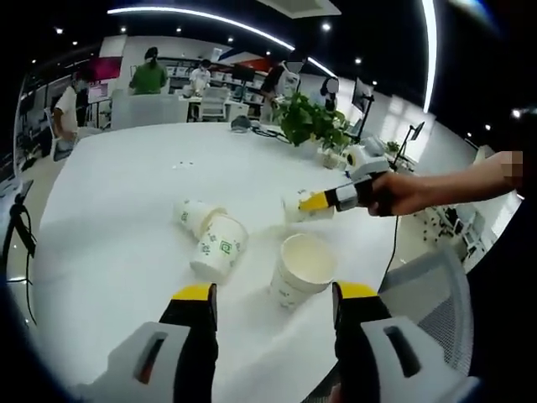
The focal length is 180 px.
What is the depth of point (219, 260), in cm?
22.1
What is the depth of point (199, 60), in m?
3.299
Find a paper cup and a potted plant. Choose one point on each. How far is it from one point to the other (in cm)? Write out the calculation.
Paper cup: pixel (221, 247), depth ≈ 23.2 cm
Potted plant: pixel (304, 121), depth ≈ 71.2 cm
Offset in the image plane ≈ 46.5 cm
Depth offset = 71.2 - 23.2 = 48.0 cm
Distance = √(offset in the image plane² + depth offset²) = √(46.5² + 48.0²) = 66.8 cm
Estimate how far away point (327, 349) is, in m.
0.181
